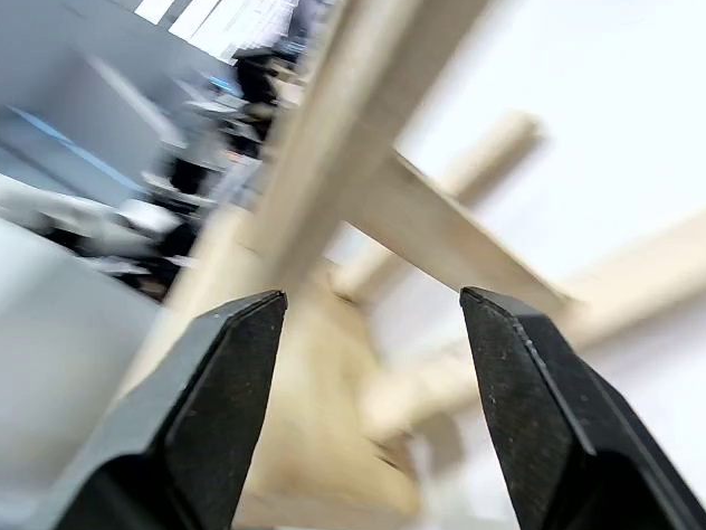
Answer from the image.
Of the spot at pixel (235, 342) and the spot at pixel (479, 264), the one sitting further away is the spot at pixel (479, 264).
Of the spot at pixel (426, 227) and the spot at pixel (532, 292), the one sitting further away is the spot at pixel (532, 292).
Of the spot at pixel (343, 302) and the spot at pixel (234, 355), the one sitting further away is the spot at pixel (343, 302).
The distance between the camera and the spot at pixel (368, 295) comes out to 12 inches.
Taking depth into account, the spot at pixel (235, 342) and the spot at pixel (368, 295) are 10 inches apart.
